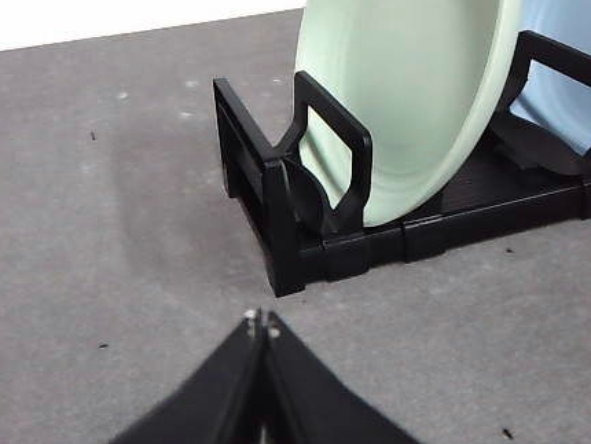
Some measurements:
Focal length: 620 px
Q1. Does point 337,287 or point 514,179 sit farther from the camera? Answer in a sentence.
A1. In terms of distance to the camera, between point 337,287 and point 514,179 the larger belongs to point 514,179.

Q2. I want to know how far the green plate located at 410,47 is from the rack located at 279,208. Answer in a sentence.
A2. The 3D distance between the green plate located at 410,47 and the rack located at 279,208 comes to 12.1 cm.

Q3. Which is the far one, the rack located at 279,208 or point 260,15? Answer in a sentence.
A3. Between the rack located at 279,208 and point 260,15, the object deeper in the scene is point 260,15.

Q4. Estimate how far from the lens point 128,285 is. Tell me briefly.
A4. Point 128,285 has a depth from the camera of 34.0 cm.

Q5. checking depth order, point 54,7 or point 458,283 nearer the camera? Tell me briefly.
A5. Depth-wise, of point 54,7 and point 458,283, the nearer is point 458,283.

Q6. Which is nearer in depth, point 381,399 or the green plate located at 410,47? Answer in a sentence.
A6. Of the two, point 381,399 and the green plate located at 410,47, the one nearest the camera is point 381,399.

